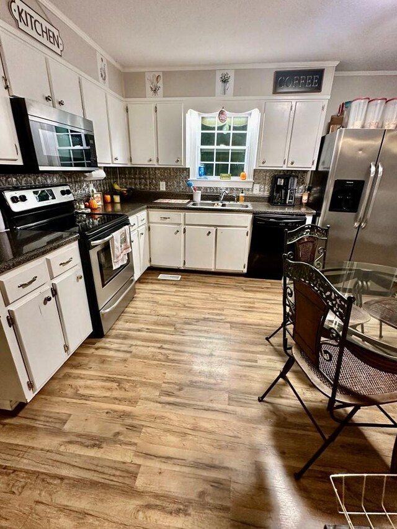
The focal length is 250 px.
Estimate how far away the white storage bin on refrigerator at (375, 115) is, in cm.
282.6
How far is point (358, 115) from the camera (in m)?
2.86
